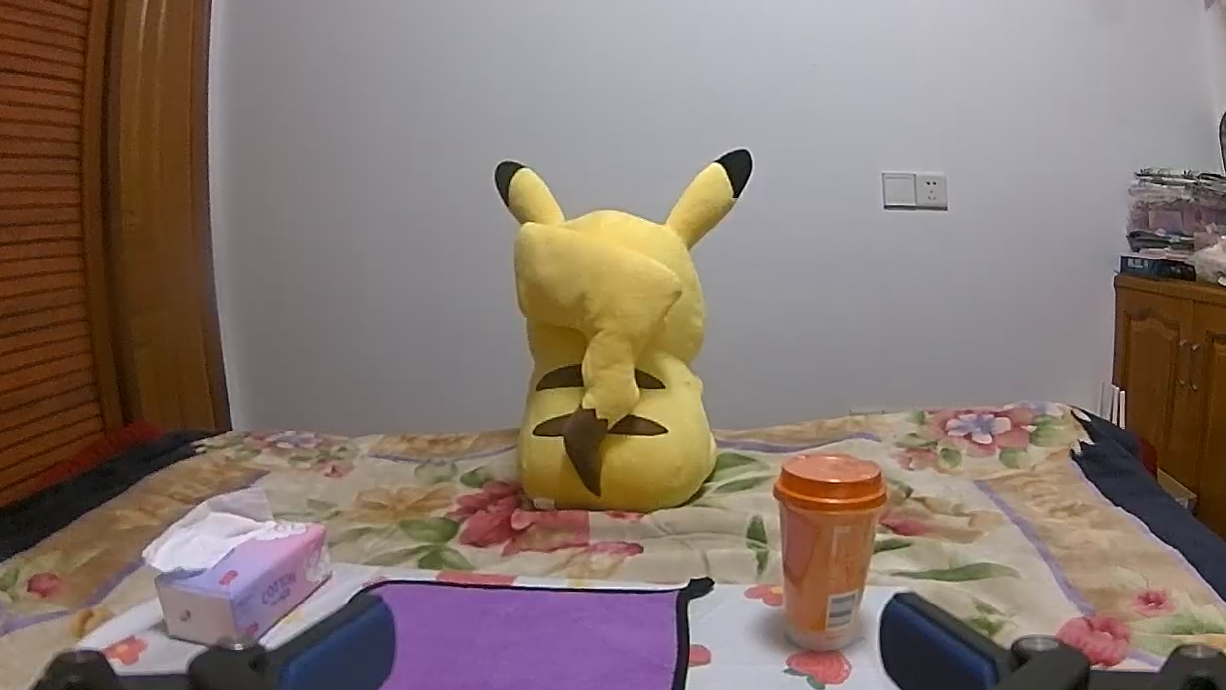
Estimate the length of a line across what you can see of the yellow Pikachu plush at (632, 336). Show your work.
Physical size ≈ 35.8 cm
Edges: (626, 213), (641, 511)
Size in the image = √((641 − 626)² + (511 − 213)²) = 298 px
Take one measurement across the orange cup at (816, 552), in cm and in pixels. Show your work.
Physical size ≈ 6.5 cm
Edges: (782, 552), (872, 552)
Size in the image = 872 − 782 = 90 px
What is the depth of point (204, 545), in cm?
54.7
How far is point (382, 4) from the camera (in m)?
1.680
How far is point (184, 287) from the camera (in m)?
1.753
